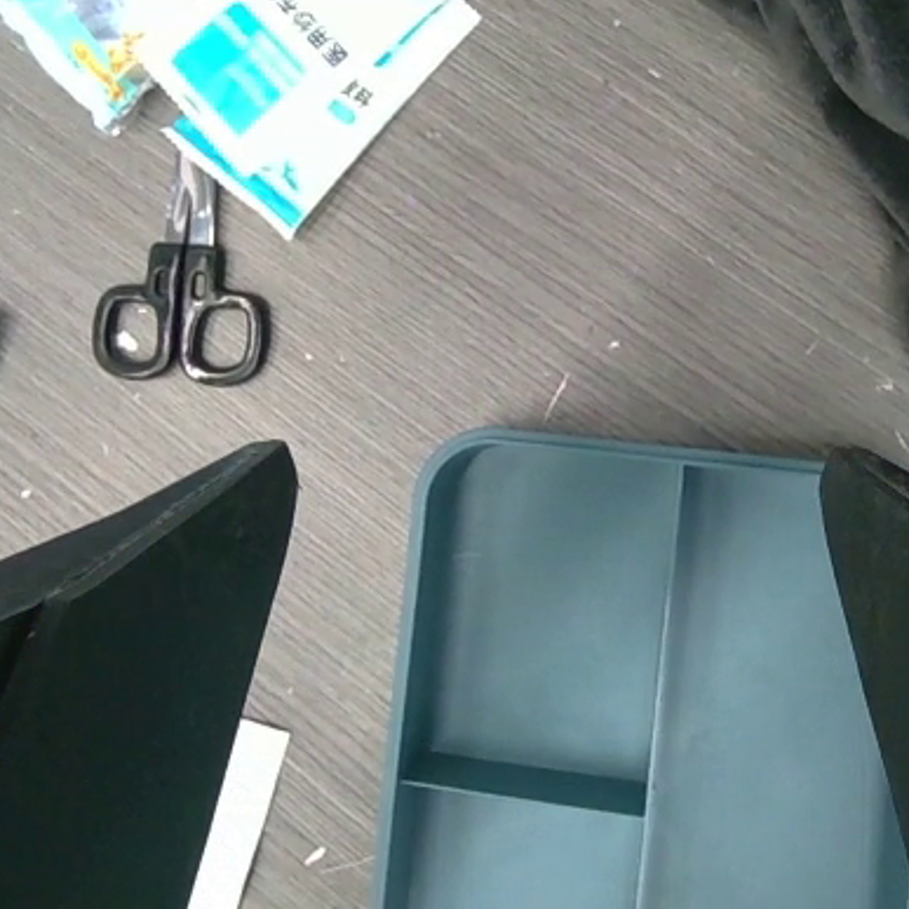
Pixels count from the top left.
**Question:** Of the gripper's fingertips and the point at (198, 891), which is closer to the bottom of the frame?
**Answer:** The point at (198, 891).

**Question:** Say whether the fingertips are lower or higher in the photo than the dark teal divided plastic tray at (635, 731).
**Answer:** Higher.

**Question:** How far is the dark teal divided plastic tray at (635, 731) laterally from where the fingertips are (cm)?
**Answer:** 2.4 cm to the right.

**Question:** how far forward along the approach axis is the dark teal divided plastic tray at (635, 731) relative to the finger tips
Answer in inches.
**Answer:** 0.5 in.

